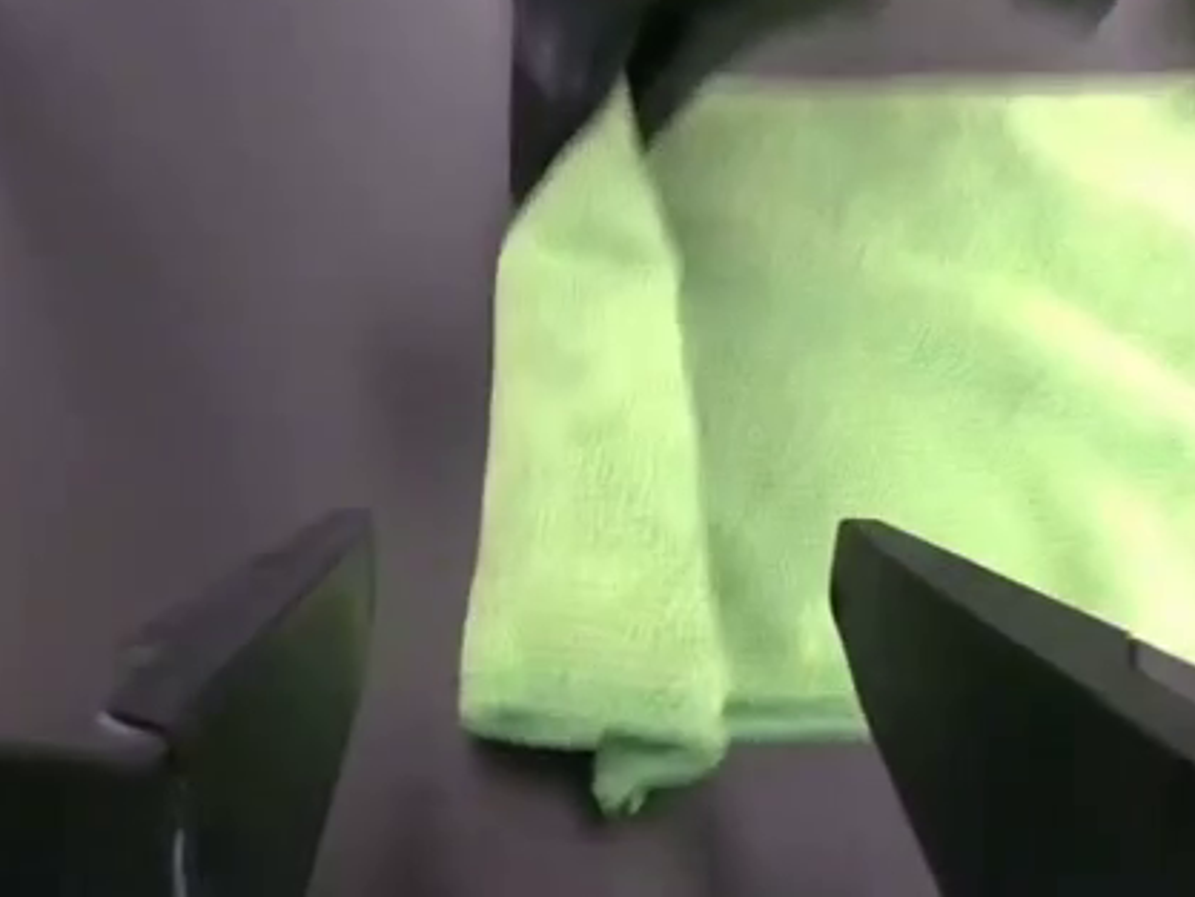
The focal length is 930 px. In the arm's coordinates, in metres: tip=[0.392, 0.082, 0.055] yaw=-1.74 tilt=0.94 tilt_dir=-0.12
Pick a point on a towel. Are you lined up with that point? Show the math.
Towel: pixel (594, 697)
Going straight down, the gripper lands at: (611, 672)
Error right in the picture ≈ -0.003 m
Error up in the picture ≈ -0.004 m
Picture right, in the arm's axes = (cos(yaw), sin(yaw)) = (cos(-1.74), sin(-1.74)) = (-0.168, -0.986)
Picture up, in the arm's axes = (-sin(yaw), cos(yaw)) = (0.986, -0.168)
Move = error right × picture right + error up × picture up = -0.003 × (-0.168, -0.986) + (-0.004) × (0.986, -0.168) = (-0.003, 0.004) m
New position = tip + move = (0.392, 0.082) + (-0.003, 0.004) = (0.389, 0.086) m
Distance to move = √((-0.003)² + 0.004²) = 0.005 m
Lined up (within 0.02 m)? 0.005 < 0.02, so yes
